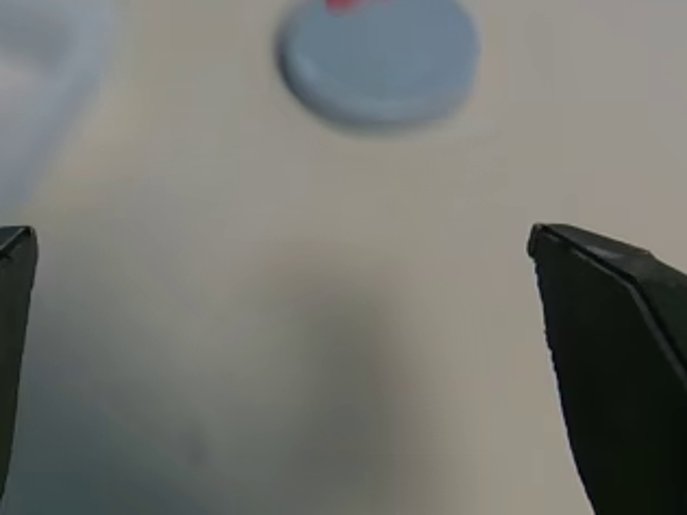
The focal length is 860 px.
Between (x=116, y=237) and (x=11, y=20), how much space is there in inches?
3.33

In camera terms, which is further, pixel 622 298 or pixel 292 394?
pixel 292 394

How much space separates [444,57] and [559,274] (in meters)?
0.127

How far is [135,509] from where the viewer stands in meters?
0.180

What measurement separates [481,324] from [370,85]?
0.231 ft

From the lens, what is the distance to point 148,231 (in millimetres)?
212

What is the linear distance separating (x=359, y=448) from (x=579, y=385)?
0.266 ft

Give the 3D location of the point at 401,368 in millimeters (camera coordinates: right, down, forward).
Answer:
(12, 24, 197)

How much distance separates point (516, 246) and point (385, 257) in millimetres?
31

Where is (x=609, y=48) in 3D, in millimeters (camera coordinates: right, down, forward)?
(72, -57, 243)

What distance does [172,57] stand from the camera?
0.784 feet

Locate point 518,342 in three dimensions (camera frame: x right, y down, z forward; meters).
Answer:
(0.038, 0.019, 0.201)

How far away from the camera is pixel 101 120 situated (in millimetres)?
227

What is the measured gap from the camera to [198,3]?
0.818 ft

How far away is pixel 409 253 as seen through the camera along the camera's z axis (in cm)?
21.1

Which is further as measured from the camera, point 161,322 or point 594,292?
point 161,322

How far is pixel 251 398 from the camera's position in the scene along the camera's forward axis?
192 mm

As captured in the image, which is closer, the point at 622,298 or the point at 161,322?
the point at 622,298

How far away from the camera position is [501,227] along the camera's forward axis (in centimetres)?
21.5

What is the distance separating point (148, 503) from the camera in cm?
18.0

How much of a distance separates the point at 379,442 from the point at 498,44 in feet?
0.388
